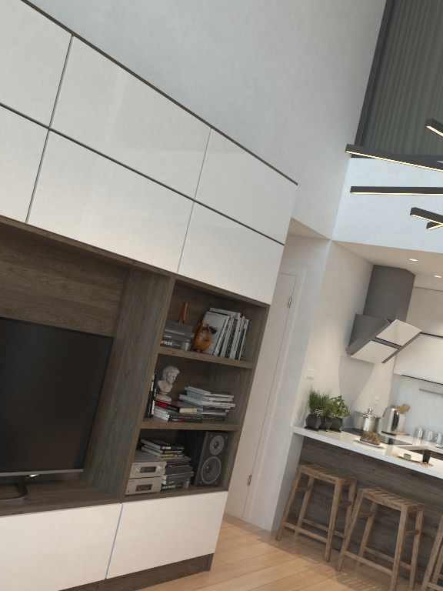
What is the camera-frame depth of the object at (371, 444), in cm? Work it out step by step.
Edges: (352, 439), (386, 446)
Real size across the line of sight ≈ 27.9 cm
Size in the image = √((386 - 352)² + (446 - 439)²) = 35 px
Focal length ≈ 680 px
Depth = focal length × real size / size in the image = 680 × 27.9 / 35 = 542.1 cm
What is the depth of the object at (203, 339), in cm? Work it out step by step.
Edges: (201, 322), (201, 352)
Real size across the line of sight ≈ 17.7 cm
Size in the image = 352 - 322 = 30 px
Depth = focal length × real size / size in the image = 680 × 17.7 / 30 = 401.2 cm
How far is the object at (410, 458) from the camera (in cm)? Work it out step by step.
Edges: (397, 455), (421, 462)
Real size across the line of sight ≈ 18.7 cm
Size in the image = √((421 - 397)² + (462 - 455)²) = 25 px
Depth = focal length × real size / size in the image = 680 × 18.7 / 25 = 508.6 cm
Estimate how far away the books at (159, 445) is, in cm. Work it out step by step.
Edges: (141, 440), (183, 449)
Real size across the line of sight ≈ 25.4 cm
Size in the image = √((183 - 141)² + (449 - 440)²) = 43 px
Depth = focal length × real size / size in the image = 680 × 25.4 / 43 = 401.7 cm
